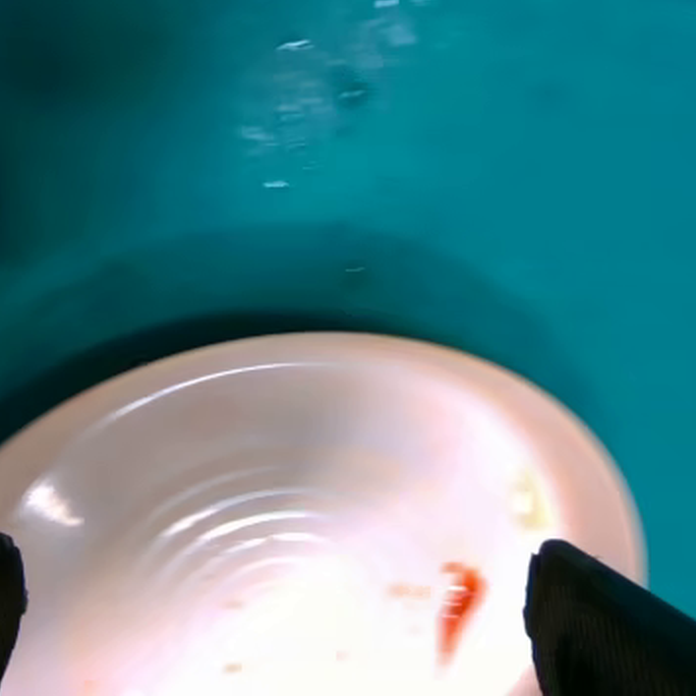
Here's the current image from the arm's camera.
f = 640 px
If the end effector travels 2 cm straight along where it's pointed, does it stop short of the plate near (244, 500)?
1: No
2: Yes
2

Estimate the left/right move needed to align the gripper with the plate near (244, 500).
Left 0.7 cm

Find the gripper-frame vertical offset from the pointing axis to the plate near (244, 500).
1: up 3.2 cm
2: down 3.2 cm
2

